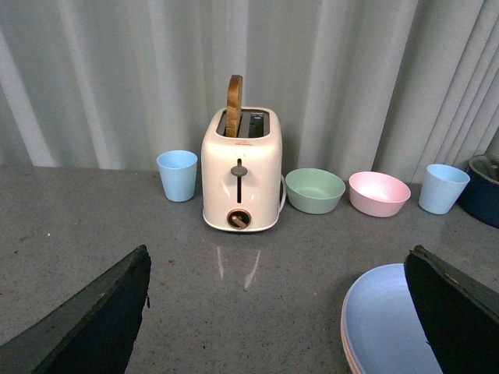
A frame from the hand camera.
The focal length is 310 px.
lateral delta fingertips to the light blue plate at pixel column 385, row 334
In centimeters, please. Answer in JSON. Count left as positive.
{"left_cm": -16.0}
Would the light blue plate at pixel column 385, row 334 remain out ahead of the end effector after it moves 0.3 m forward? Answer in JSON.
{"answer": false}
